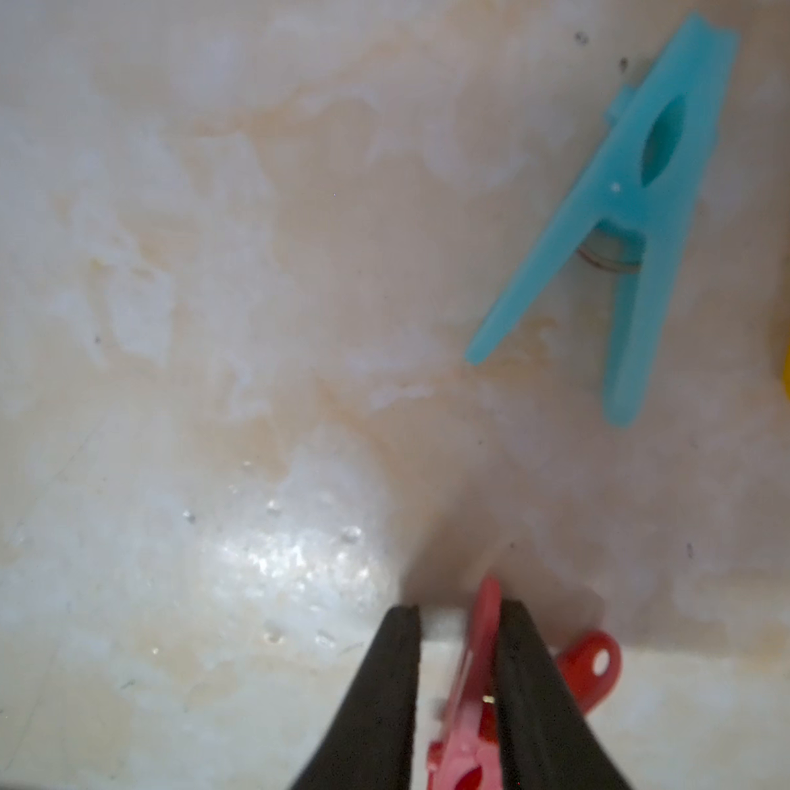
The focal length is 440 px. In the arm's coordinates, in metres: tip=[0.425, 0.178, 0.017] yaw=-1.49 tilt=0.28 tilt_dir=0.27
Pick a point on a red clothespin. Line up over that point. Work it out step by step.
Red clothespin: at (466, 752)
Spot straight below the gripper: (451, 630)
Error right in the picture ≈ 0.003 m
Error up in the picture ≈ -0.019 m
Picture right, in the arm's axes = (cos(yaw), sin(yaw)) = (cos(-1.49), sin(-1.49)) = (0.081, -0.997)
Picture up, in the arm's axes = (-sin(yaw), cos(yaw)) = (0.997, 0.081)
Move = error right × picture right + error up × picture up = 0.003 × (0.081, -0.997) + (-0.019) × (0.997, 0.081) = (-0.019, -0.005) m
New position = tip + move = (0.425, 0.178) + (-0.019, -0.005) = (0.406, 0.173) m
Distance to move = √((-0.019)² + (-0.005)²) = 0.01965 m
Lined up already (within 0.02 m)? 0.01965 < 0.02, so yes
